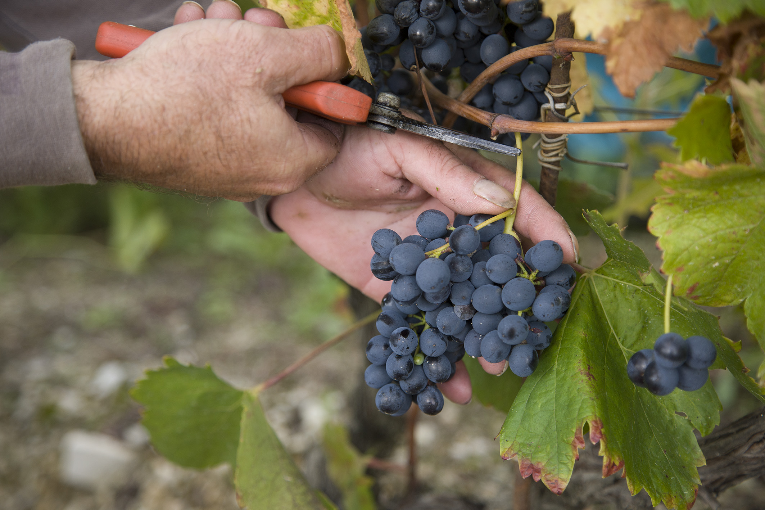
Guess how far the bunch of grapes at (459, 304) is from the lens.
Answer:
About 275 mm from the camera.
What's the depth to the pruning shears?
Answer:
Maybe 290 mm.
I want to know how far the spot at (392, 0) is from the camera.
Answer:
Depth: 300 mm.
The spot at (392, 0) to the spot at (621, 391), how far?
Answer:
It's about 199 mm.
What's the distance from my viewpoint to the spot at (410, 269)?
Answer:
The camera is 270 mm from the spot at (410, 269).
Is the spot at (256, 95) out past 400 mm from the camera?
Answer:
nope
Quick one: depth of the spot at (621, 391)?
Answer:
I'd estimate 282 mm.
